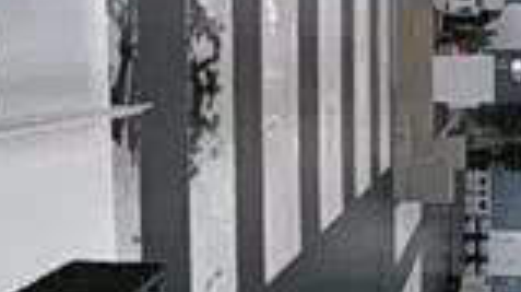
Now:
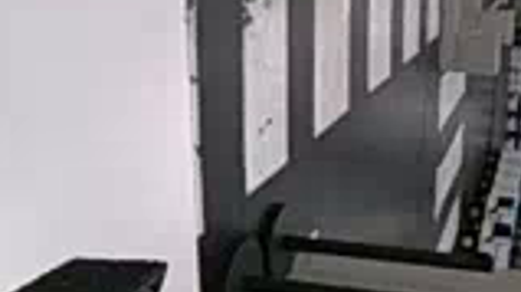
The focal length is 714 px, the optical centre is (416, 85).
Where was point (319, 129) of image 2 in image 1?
[271, 275]
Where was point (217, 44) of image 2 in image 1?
[162, 200]
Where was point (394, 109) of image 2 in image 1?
[349, 246]
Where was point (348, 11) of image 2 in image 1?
[298, 152]
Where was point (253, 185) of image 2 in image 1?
out of view
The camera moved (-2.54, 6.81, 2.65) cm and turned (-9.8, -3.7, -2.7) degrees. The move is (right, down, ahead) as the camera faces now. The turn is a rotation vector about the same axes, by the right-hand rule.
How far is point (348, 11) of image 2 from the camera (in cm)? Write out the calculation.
In image 1: (298, 152)
Lens distortion: small
Without the rotation = (298, 152) rotated by (9.8, 3.7, 2.7) degrees = (345, 25)
Shift in y = 25 - 11 = 14 px
Pixels from centre = 25 - 85 = -60 px
Depth = (focal length * move down - pixels from centre * move ahead) / shift = (714 * 6.81 - (-60) * 2.65) / 14 = (4862.34 - (-159)) / 14 = 5021.34 / 14 = 358.7 cm
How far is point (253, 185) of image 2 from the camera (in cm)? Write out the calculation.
In image 1: out of view, so can't triangulate
Estimated depth: about 264.1 cm
